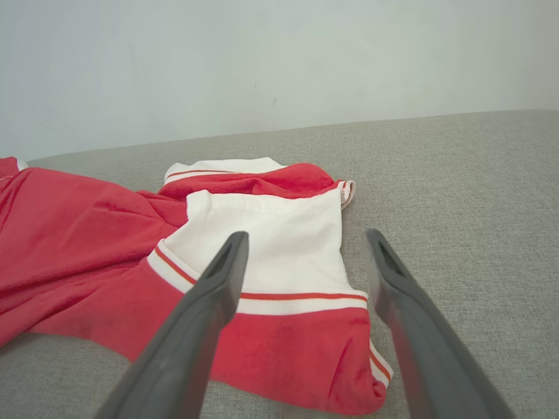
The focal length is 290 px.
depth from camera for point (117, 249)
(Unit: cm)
23 cm, roughly.
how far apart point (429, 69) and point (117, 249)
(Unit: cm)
Around 59 cm, point to point.
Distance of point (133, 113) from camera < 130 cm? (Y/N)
Y
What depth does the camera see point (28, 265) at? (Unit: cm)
26 cm.
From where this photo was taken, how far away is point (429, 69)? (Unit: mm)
Close to 526 mm.
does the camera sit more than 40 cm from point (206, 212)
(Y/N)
N
